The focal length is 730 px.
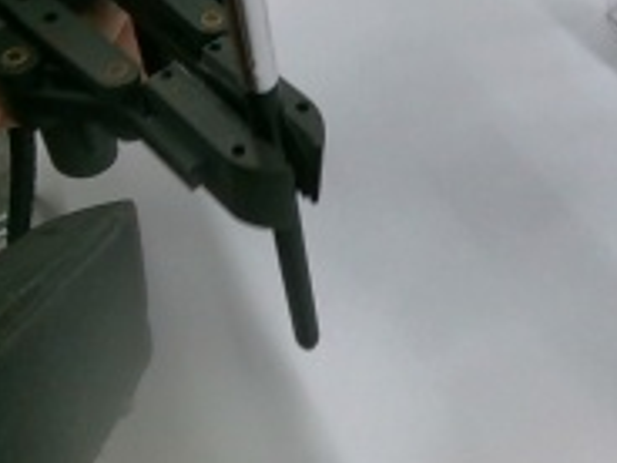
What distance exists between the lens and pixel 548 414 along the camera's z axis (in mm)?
237

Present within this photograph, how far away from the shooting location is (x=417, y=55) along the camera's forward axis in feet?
1.213

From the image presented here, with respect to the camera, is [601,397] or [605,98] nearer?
[601,397]

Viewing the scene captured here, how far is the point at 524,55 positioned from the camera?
34.7 cm

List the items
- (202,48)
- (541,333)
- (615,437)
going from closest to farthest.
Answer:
(202,48) < (615,437) < (541,333)

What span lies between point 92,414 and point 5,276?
1.7 cm

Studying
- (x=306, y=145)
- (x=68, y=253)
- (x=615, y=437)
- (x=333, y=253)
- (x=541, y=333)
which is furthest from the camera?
(x=333, y=253)

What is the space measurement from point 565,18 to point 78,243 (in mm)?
334

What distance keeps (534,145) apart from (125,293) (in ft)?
0.838

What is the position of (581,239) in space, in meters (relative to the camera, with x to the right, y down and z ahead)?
(0.107, 0.004, 0.273)

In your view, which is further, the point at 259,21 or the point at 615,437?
the point at 615,437

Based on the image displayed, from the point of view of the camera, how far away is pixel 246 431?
26.7 cm

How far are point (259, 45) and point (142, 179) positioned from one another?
239 millimetres

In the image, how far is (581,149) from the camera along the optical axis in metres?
0.300

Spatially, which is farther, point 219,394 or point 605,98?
point 605,98

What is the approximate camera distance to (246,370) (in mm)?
283

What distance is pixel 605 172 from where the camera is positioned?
11.37 inches

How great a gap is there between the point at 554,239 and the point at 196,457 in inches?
6.06

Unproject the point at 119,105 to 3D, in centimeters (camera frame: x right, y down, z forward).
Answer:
(-4.0, -2.8, 16.5)

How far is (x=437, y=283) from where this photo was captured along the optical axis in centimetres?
28.1

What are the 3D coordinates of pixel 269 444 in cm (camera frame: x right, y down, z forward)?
(-1.2, 7.3, 26.2)

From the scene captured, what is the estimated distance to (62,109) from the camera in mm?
171

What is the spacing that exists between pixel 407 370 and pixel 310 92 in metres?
0.168
